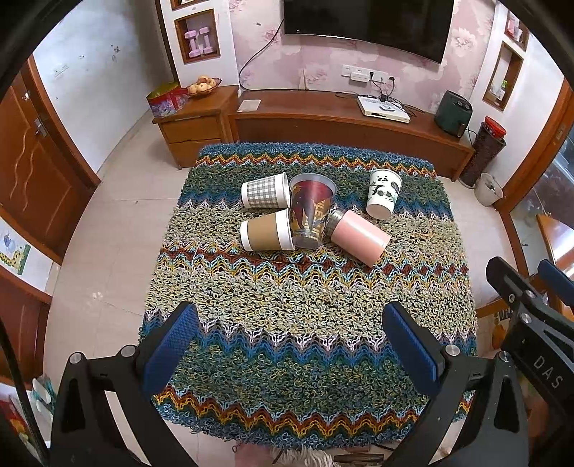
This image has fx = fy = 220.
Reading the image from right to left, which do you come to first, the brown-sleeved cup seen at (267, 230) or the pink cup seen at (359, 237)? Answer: The pink cup.
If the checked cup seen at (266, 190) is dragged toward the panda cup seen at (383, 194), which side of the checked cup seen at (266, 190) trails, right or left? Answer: Left.
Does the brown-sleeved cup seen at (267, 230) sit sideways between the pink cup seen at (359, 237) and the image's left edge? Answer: Yes.
